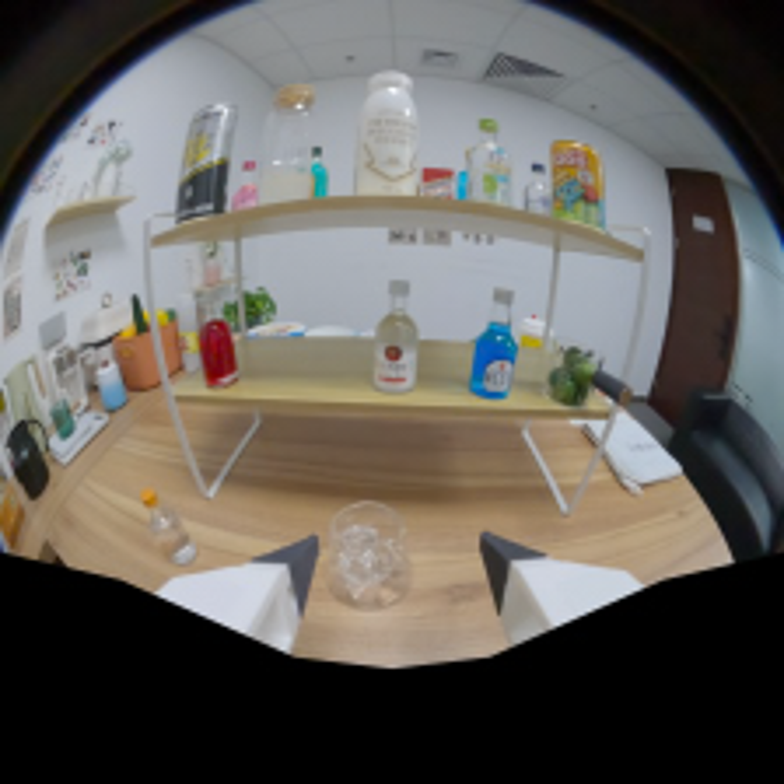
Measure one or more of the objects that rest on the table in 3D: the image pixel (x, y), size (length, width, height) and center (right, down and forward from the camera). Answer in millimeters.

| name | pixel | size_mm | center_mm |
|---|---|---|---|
| clear glass cup | [369, 565] | [76, 74, 72] | [-24, 155, 249] |

